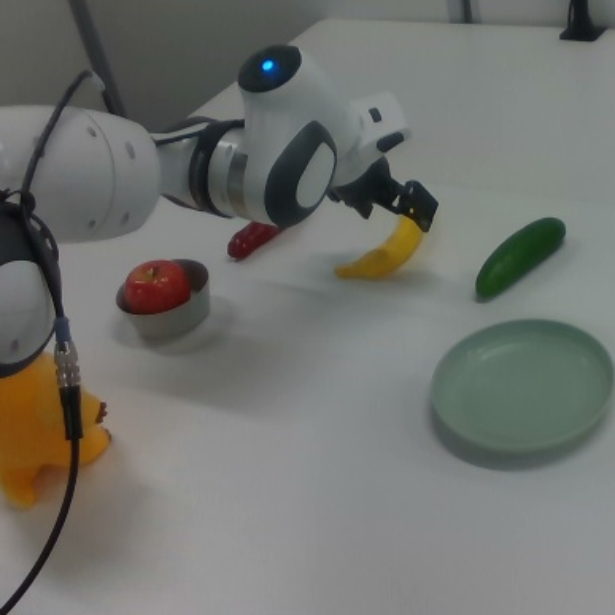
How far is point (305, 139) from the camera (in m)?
0.975
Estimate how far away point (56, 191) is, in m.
0.713
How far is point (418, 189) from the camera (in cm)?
115.4
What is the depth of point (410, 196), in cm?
114.6
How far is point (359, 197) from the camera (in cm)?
113.6
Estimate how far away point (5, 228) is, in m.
0.640
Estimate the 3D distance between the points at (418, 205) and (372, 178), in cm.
7.1
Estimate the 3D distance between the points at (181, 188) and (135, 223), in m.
0.213
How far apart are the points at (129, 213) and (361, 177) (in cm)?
37.1
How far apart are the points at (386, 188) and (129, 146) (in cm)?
42.3
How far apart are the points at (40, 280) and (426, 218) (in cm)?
59.3
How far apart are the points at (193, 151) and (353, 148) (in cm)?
17.3
